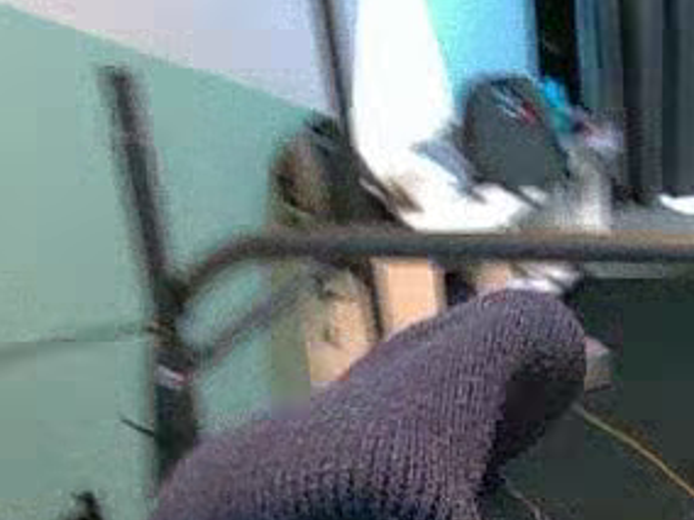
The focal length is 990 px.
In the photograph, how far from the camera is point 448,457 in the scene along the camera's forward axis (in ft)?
0.284

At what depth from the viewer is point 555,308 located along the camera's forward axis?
11.9 centimetres

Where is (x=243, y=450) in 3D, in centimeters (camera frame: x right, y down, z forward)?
(-1.0, 1.8, 9.2)

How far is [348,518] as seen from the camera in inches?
3.20

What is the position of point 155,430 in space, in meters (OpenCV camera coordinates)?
(-0.132, 0.118, 0.675)

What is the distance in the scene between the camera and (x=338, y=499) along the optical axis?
82 millimetres

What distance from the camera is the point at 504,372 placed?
105 mm

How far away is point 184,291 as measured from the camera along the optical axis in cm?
66.0

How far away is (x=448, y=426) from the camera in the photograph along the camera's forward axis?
0.090m

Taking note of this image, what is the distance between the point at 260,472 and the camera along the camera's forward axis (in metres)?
0.087

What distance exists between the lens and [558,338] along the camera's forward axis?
0.114 meters
